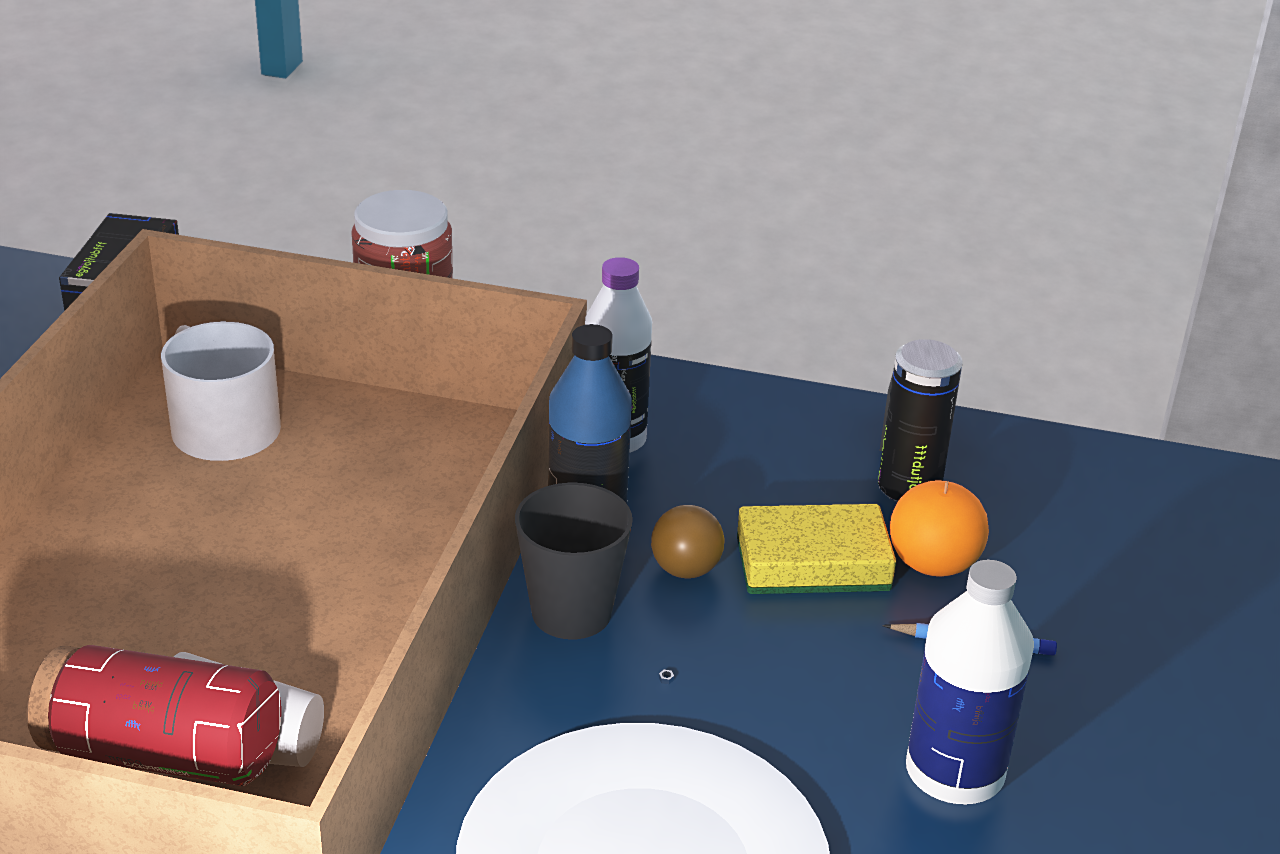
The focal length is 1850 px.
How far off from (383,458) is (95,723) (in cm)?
44.5

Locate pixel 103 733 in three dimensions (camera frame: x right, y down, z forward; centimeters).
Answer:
(-33.4, 19.1, 115.4)

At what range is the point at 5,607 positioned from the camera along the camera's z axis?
138.2cm

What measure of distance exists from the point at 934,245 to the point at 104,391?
1.861 meters

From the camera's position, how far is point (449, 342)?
159.2cm

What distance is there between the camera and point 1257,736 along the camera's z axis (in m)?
1.325

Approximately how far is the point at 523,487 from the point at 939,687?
0.380 meters

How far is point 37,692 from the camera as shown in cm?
116.6

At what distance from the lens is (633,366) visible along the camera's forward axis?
5.003 feet

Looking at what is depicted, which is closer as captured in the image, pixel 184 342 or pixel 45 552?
pixel 45 552

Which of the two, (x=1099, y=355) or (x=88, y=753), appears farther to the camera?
(x=1099, y=355)

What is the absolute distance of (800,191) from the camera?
328.6 cm

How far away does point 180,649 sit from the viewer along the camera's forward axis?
1.352 metres

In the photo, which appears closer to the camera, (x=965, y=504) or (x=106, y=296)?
(x=965, y=504)

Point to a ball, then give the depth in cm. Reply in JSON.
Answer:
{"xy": [687, 541], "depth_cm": 140.7}

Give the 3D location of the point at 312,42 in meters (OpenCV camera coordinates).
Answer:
(-0.658, -0.772, 3.723)

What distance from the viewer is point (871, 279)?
3.046 metres

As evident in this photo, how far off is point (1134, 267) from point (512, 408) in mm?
1784

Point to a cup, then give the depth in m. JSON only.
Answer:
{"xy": [572, 579], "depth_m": 1.335}
